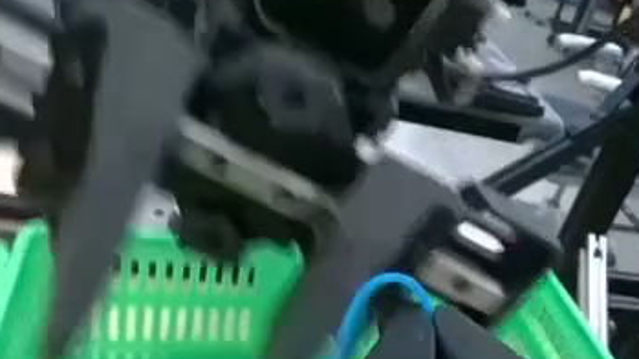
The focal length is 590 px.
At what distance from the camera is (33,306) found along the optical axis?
0.755 ft

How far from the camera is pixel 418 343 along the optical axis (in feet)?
0.280

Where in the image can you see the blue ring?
(390, 279)

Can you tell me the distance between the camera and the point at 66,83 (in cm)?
14.7

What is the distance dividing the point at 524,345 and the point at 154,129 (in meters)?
0.234

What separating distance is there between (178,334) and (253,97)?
0.476ft

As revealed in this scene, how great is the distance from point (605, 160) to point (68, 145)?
0.484m

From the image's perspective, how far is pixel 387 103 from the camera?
0.180 meters

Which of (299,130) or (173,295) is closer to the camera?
(299,130)

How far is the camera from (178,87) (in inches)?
5.44

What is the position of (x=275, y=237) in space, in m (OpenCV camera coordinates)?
(-0.013, 0.018, 0.185)

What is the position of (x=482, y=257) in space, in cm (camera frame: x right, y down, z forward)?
(4.9, 2.3, 17.2)

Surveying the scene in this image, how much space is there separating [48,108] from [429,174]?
0.095 m

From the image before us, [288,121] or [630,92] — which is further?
[630,92]

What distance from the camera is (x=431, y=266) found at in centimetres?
17.2

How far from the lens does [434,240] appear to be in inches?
6.13

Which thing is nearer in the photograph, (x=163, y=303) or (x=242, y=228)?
(x=242, y=228)

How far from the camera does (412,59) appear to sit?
0.565 feet
